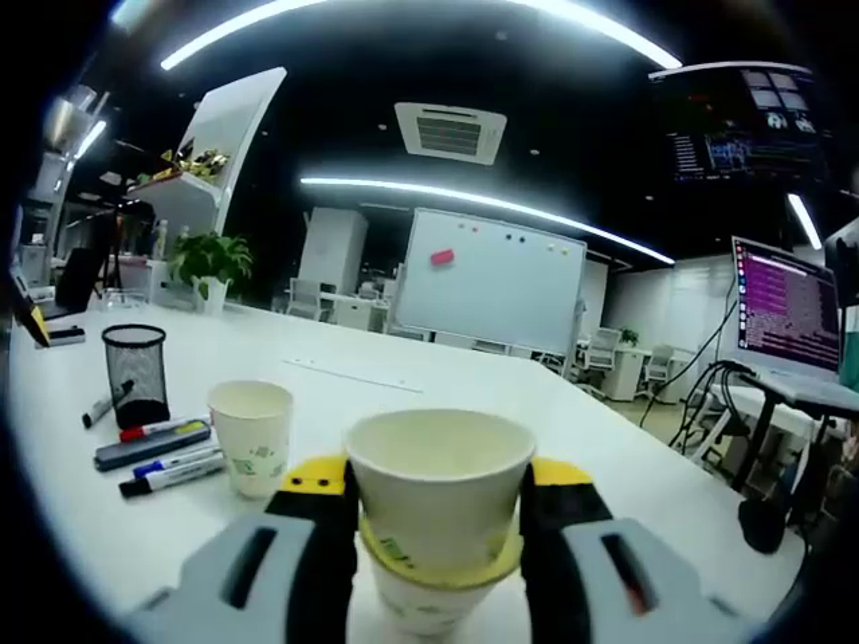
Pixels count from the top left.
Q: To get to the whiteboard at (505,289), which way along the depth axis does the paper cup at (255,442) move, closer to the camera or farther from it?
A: Farther.
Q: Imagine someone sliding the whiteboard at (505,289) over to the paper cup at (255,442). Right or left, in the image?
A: Left.
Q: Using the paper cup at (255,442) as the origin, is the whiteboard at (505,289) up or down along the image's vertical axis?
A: Up.
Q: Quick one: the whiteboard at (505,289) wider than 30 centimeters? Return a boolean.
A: True
